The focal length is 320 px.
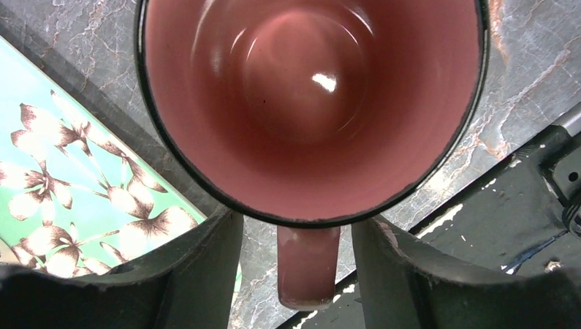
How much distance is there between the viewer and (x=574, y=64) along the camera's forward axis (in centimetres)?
18.4

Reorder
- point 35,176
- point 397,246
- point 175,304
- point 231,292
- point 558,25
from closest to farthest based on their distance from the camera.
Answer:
1. point 175,304
2. point 397,246
3. point 231,292
4. point 558,25
5. point 35,176

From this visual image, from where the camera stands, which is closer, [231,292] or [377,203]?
[377,203]

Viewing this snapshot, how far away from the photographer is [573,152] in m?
0.187

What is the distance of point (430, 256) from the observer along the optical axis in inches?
3.22

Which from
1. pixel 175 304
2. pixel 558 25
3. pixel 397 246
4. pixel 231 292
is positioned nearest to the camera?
pixel 175 304

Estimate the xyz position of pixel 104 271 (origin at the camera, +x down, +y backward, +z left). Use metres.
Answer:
(0.073, -0.218, 0.127)

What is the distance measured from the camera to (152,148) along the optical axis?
0.664ft

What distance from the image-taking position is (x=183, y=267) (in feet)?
0.250

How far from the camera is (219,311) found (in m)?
0.105

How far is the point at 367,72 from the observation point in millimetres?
133

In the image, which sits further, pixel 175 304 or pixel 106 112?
pixel 106 112

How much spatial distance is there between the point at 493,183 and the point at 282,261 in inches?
6.79

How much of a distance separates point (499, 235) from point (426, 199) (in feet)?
0.190

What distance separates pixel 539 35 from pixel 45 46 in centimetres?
29.3

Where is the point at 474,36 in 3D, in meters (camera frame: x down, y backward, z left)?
(-0.031, -0.074, -0.044)

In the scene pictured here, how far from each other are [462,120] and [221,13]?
0.082 metres

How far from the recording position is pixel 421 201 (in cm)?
20.6

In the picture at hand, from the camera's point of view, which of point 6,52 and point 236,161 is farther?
point 6,52

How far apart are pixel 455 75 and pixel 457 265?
49 millimetres

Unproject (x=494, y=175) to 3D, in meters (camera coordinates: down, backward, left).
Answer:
(0.007, -0.201, -0.133)

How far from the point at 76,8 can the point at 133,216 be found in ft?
0.421

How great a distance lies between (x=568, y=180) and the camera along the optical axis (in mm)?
191
